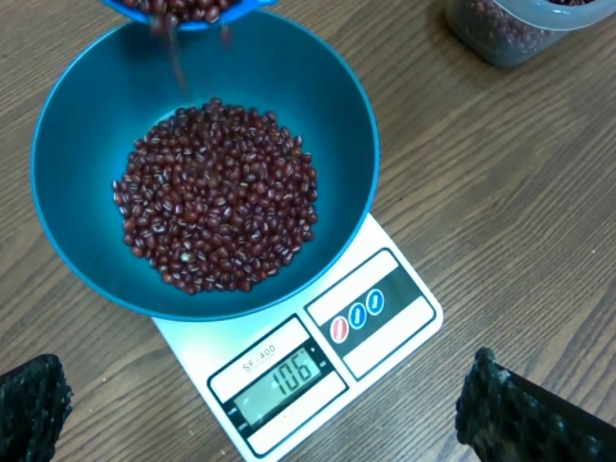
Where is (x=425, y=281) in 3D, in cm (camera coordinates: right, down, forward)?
(8.0, 3.5, 29.5)

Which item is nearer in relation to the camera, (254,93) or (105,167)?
(105,167)

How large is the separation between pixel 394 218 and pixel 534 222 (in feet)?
0.335

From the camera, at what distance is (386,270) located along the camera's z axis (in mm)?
275

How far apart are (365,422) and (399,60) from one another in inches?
10.81

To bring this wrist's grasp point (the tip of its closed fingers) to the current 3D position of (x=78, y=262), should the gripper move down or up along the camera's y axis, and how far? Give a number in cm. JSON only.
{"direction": "up", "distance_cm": 1.9}

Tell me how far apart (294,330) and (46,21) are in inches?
12.86

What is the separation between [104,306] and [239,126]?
150 millimetres

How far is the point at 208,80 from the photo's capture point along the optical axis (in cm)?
26.0

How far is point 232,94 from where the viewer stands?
0.269m

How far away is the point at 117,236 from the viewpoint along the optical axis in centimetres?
23.4

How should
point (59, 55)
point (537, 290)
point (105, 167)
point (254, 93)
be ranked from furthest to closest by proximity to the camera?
1. point (59, 55)
2. point (537, 290)
3. point (254, 93)
4. point (105, 167)

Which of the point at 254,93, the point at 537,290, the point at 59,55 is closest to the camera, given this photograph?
the point at 254,93

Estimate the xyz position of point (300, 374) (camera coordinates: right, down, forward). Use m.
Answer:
(-0.005, 0.087, 0.254)

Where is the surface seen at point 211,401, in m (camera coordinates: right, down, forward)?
(-0.058, 0.101, 0.243)

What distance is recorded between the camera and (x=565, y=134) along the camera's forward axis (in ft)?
1.114

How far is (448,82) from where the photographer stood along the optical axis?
1.129ft

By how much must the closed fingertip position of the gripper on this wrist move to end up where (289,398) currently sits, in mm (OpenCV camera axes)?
(-2, 67, 155)

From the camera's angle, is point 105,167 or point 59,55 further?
point 59,55

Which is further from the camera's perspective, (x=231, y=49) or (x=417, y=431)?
(x=417, y=431)

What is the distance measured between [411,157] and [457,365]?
151mm

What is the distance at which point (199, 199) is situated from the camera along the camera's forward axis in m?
0.239

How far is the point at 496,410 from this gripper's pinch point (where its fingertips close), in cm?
4.8

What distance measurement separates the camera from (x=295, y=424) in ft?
0.813

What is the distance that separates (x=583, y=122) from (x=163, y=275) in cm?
33.6

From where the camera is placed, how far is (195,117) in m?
0.261

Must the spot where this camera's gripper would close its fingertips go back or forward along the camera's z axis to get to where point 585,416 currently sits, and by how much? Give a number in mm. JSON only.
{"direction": "back", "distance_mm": 23}
